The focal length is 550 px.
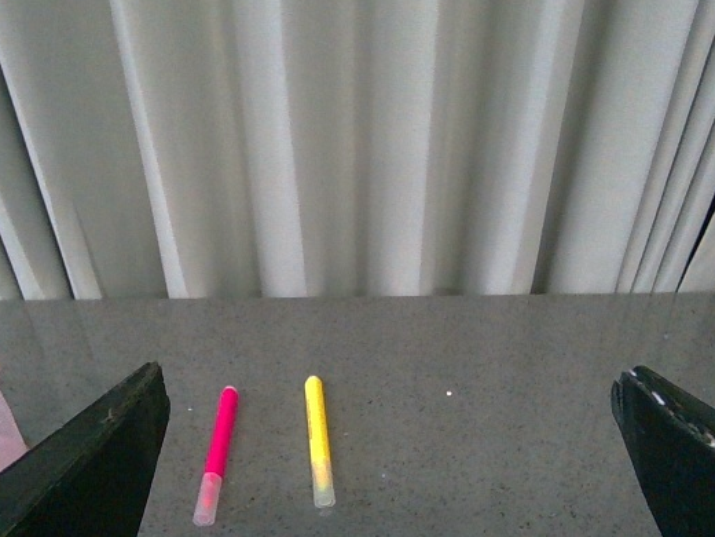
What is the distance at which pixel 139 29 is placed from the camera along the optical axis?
0.494 metres

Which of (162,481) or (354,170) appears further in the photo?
(354,170)

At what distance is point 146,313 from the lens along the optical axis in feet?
2.099

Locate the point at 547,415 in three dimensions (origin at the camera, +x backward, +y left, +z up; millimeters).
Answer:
(-498, -170, -131)

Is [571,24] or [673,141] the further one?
[673,141]

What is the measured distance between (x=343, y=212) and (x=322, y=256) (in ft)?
0.196

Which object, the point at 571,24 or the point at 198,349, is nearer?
the point at 571,24

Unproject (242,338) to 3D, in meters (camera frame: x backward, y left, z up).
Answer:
(-0.597, 0.126, -0.076)

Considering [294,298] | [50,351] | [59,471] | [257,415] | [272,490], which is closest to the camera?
[59,471]

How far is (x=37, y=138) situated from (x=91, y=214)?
11.0 cm

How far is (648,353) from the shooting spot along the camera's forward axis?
22.76 inches

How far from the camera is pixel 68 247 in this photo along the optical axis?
0.618 m

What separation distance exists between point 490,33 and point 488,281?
0.291 m

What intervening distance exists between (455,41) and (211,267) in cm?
38.5

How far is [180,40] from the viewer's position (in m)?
0.535

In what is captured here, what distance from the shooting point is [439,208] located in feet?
2.031

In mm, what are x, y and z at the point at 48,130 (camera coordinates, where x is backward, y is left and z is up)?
(-542, 316, 141)

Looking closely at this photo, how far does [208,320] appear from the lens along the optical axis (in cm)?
62.9

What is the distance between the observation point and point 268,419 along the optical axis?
489 mm

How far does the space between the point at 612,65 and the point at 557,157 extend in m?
0.119

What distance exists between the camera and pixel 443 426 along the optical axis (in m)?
0.485

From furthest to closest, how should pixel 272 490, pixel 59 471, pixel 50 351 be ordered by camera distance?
pixel 50 351
pixel 272 490
pixel 59 471

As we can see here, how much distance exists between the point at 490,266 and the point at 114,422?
635 millimetres
